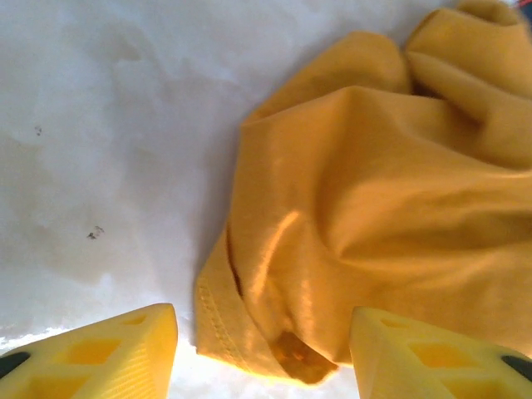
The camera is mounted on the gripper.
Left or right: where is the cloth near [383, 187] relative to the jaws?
Right, I think.
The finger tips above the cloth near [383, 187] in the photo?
No.
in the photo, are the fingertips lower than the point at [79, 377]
No.
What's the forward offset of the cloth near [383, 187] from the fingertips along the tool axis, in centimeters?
The cloth near [383, 187] is 5.1 centimeters ahead.
